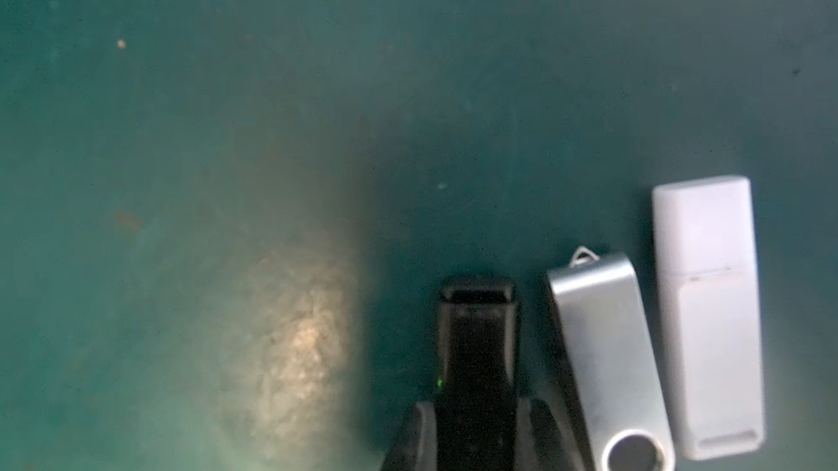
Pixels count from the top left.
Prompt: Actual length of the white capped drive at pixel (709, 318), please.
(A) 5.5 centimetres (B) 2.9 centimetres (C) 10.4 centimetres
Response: (A) 5.5 centimetres

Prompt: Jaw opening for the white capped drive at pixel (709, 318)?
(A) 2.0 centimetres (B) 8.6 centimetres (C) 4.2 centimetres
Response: (A) 2.0 centimetres

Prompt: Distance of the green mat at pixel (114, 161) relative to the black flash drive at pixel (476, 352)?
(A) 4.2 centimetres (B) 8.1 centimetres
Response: (B) 8.1 centimetres

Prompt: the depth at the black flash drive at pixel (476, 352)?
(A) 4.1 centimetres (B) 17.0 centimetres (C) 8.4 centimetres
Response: (C) 8.4 centimetres

